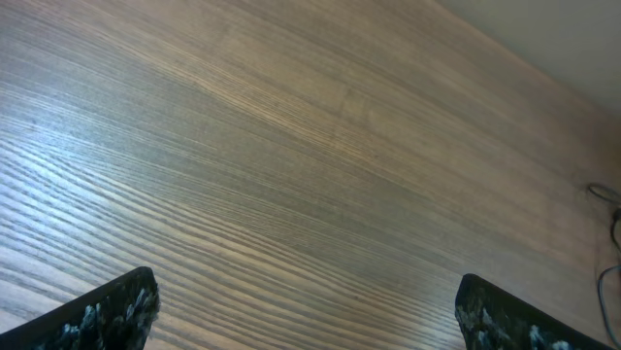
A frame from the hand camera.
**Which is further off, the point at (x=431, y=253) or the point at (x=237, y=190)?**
The point at (x=431, y=253) is more distant.

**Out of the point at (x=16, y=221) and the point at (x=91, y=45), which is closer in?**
The point at (x=16, y=221) is nearer.

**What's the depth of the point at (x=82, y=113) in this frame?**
Somewhere near 28.0 cm.

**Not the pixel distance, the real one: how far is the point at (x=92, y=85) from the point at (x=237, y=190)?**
16.6 cm

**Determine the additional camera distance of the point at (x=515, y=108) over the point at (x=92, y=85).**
Just about 25.1 cm.

